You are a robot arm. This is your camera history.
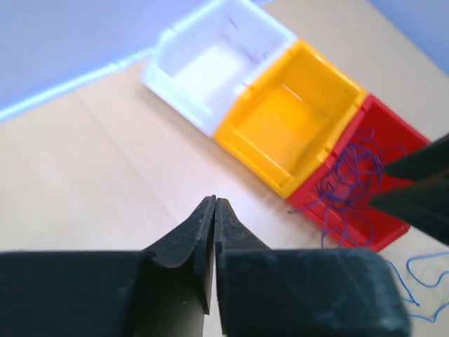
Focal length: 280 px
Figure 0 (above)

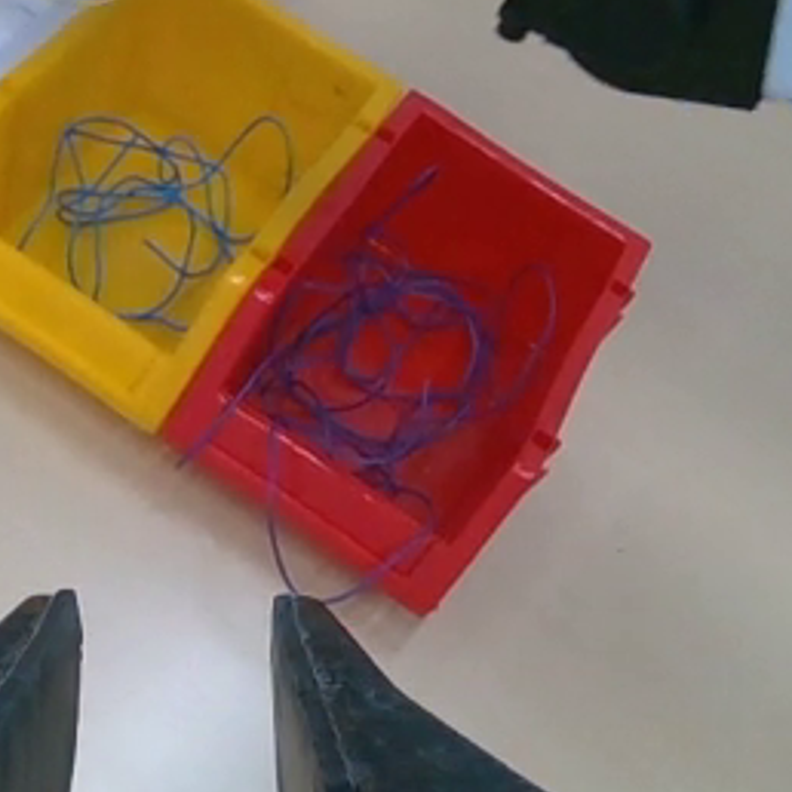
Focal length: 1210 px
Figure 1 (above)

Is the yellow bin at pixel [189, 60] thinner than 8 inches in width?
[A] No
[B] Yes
B
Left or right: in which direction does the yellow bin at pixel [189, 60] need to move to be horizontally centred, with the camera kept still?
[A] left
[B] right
B
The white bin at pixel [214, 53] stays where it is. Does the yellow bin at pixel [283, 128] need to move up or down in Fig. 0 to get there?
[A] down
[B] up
B
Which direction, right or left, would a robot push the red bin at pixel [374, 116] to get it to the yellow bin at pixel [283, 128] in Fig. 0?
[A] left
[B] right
A
